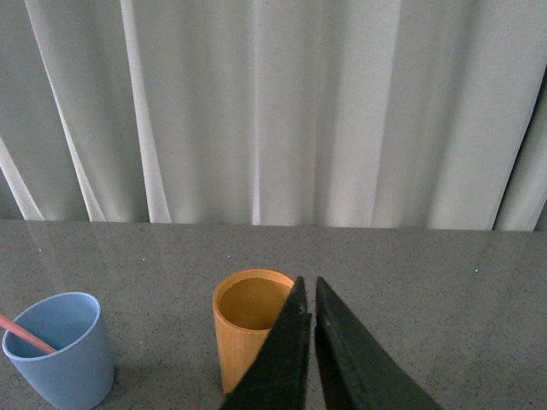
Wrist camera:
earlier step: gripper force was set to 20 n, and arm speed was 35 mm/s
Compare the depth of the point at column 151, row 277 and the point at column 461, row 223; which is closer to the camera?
The point at column 151, row 277
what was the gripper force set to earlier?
the gripper force was set to 20 n.
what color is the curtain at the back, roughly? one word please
gray
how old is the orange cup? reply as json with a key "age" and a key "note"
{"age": null, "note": "can't tell the cup's age from a photo"}
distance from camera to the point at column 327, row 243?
60.2 centimetres
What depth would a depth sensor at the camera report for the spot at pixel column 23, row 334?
30.5 centimetres
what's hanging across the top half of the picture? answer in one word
curtain
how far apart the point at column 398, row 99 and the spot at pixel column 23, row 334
55.2 centimetres
